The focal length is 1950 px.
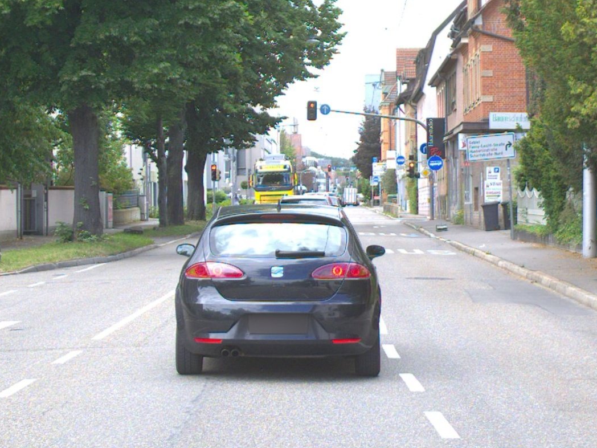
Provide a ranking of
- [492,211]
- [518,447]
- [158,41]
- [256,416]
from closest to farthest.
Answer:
[518,447]
[256,416]
[158,41]
[492,211]

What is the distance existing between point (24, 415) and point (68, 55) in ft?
126

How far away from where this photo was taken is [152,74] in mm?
49484

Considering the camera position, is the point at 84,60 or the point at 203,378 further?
the point at 84,60

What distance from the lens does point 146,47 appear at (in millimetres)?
48906

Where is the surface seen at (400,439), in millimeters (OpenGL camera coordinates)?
(647, -1358, -12426)

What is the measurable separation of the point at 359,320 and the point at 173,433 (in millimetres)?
3236

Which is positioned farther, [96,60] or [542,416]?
[96,60]

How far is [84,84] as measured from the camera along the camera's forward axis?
161ft

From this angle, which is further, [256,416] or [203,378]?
[203,378]

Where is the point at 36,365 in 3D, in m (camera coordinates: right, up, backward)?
(-2.48, -1.33, -18.49)

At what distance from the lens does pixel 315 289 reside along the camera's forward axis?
1545 cm

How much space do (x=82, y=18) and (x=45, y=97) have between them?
230 centimetres

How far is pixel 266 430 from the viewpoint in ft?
41.7

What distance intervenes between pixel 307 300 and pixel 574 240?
32685mm

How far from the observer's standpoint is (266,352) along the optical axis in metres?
15.4

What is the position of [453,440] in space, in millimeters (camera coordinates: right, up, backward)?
(980, -1353, -12317)

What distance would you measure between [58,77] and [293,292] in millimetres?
35766

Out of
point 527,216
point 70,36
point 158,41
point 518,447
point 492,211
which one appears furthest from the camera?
point 492,211

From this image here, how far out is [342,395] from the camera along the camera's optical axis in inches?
601

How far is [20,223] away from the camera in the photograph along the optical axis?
2407 inches

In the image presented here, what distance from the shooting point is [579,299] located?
3006cm

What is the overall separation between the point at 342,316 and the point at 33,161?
42.8 meters
